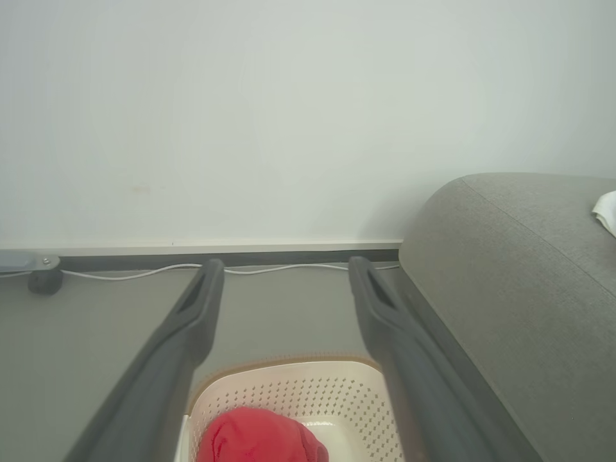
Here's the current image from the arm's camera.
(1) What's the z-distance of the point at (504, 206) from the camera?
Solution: 51.9 centimeters
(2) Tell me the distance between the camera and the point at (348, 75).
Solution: 55.3 centimeters
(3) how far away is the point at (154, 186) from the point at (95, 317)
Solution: 27.8 centimeters
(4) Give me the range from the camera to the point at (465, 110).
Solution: 65.6 centimeters
